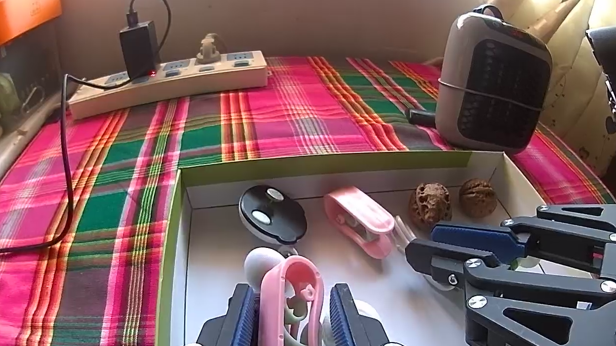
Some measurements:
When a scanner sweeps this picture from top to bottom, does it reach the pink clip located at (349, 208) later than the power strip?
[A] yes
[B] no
A
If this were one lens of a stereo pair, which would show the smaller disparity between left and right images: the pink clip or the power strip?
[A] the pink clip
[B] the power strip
B
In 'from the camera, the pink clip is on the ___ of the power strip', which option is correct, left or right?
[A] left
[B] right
B
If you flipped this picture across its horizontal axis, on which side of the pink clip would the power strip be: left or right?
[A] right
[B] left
B
